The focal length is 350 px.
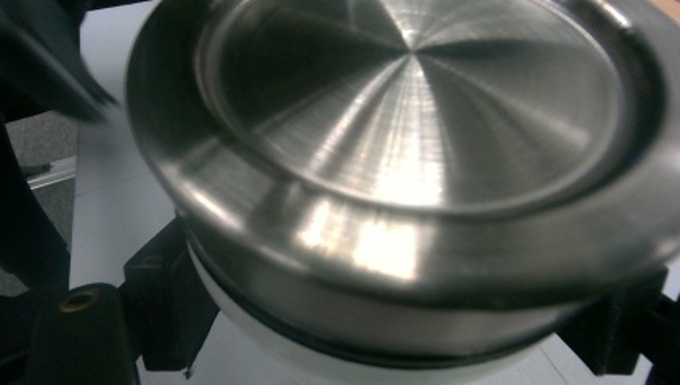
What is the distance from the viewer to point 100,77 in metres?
0.291

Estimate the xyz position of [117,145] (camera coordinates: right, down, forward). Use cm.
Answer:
(-15.6, -3.3, 24.5)

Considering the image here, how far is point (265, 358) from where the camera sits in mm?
158

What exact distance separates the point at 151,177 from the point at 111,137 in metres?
0.058

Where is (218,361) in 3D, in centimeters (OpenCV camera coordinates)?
(-5.5, 7.7, 15.7)

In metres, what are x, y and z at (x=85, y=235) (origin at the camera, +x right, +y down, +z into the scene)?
(-0.148, 0.025, 0.202)

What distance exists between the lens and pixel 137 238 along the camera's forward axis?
199 mm

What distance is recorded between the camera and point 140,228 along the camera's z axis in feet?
0.665

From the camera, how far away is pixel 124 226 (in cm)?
20.4

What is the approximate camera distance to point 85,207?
214 millimetres

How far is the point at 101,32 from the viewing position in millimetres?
333

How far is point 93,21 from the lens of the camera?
345 mm

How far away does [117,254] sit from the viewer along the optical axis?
19.3 cm
